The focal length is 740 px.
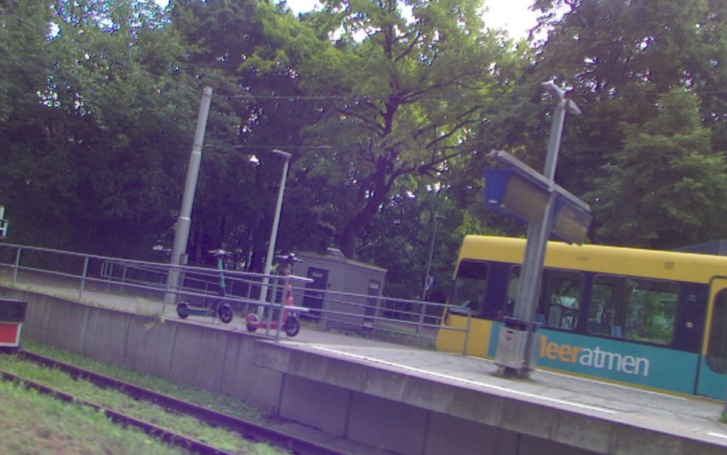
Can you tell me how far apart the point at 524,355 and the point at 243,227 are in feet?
72.5

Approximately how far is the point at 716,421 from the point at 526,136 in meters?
16.2

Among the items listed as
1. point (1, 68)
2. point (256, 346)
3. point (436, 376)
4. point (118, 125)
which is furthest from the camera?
point (118, 125)

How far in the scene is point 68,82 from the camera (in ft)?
74.3

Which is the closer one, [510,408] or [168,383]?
[510,408]

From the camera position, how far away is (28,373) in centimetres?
1064

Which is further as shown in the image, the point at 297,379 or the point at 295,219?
the point at 295,219

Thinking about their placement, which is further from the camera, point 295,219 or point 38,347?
point 295,219

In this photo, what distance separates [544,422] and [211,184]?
2450 centimetres

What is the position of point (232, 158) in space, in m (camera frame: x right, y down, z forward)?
(-5.43, -2.72, 30.40)

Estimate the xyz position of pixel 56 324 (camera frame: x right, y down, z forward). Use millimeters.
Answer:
(-6019, 1818, 13972)

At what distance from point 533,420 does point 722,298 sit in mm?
9239

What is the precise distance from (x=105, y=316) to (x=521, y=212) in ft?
24.7

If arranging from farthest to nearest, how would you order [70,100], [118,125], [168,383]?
[118,125], [70,100], [168,383]

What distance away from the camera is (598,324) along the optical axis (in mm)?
15248

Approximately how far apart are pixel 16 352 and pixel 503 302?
9420mm

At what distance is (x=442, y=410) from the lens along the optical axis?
28.3 feet

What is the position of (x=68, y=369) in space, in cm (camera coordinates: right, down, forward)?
(-471, 218, 1139)

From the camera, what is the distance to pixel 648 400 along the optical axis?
11659mm

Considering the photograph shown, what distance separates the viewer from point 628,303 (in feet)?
54.9

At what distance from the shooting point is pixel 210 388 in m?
11.5

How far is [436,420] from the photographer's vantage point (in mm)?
9369

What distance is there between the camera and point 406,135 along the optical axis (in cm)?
2990
